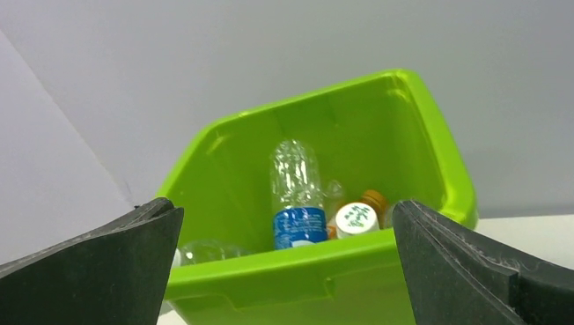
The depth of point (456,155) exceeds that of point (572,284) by 22.7 centimetres.
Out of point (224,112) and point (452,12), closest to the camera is point (452,12).
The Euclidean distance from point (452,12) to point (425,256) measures 52.9 centimetres.
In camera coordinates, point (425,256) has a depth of 11.6 centimetres.
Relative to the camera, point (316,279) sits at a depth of 26.6 centimetres.
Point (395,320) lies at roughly 31.0 centimetres from the camera.
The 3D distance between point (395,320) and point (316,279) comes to 9.4 centimetres.
